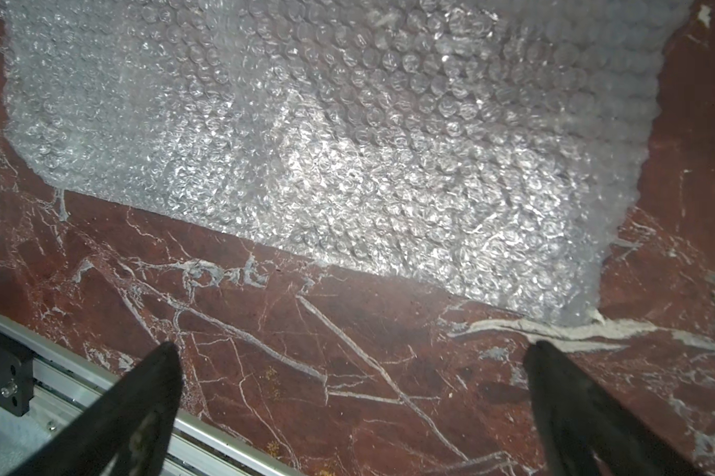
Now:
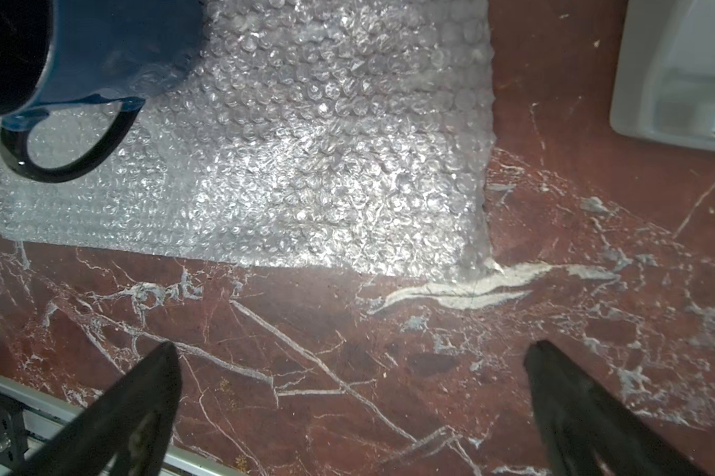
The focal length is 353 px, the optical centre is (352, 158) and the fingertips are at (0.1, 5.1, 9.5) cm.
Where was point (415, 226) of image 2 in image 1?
[527, 264]
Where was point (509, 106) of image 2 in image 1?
[658, 167]
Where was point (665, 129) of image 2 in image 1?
out of view
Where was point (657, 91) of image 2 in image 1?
out of view
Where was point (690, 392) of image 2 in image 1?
out of view
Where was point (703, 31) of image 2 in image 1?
out of view
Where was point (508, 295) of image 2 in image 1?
[602, 345]
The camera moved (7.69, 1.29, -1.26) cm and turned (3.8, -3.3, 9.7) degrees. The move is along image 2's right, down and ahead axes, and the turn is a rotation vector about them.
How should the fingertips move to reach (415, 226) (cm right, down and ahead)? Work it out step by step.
Same point in image 1: (527, 264)
Lens distortion: small
Corrected for the turn = (527, 264) rotated by (-3.8, 3.3, -9.7) degrees = (575, 259)
Shift in x = 575 - 415 = 160 px
Pixels from centre = 575 - 352 = 223 px
Depth = (focal length · move right - pixels from centre · move ahead) / shift = (353 · 7.69 - 223 · (-1.26)) / 160 = (2714.57 - (-280.98)) / 160 = 2995.55 / 160 = 18.7 cm
Right of the camera ≈ 3.4 cm
Down from the camera ≈ 3.3 cm
From the fingertips = (right, down, depth) - fingertips = (3.4, 3.3, 18.7) - (0.1, 5.1, 9.5) = (3.3, -1.8, 9.2) cm
Would closing now pinch that exact spot? no
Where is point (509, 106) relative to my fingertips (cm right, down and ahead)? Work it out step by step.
Same point in image 1: (658, 167)
Lens distortion: small
Corrected for the turn = (658, 167) rotated by (-3.8, 3.3, -9.7) degrees = (694, 135)
Shift in x = 694 - 509 = 185 px
Pixels from centre = 694 - 352 = 342 px
Depth = (focal length · move right - pixels from centre · move ahead) / shift = (353 · 7.69 - 342 · (-1.26)) / 185 = (2714.57 - (-430.92)) / 185 = 3145.49 / 185 = 17.0 cm
Right of the camera = (x - centre x) · depth / focal length = (509 - 352) · 17.0 / 353 = 7.6 cm
Down from the camera = (y - centre y) · depth / focal length = (106 - 158) · 17.0 / 353 = -2.5 cm
From the fingertips = (right, down, depth) - fingertips = (7.6, -2.5, 17.0) - (0.1, 5.1, 9.5) = (7.5, -7.6, 7.5) cm
Would closing now pinch that exact spot? no
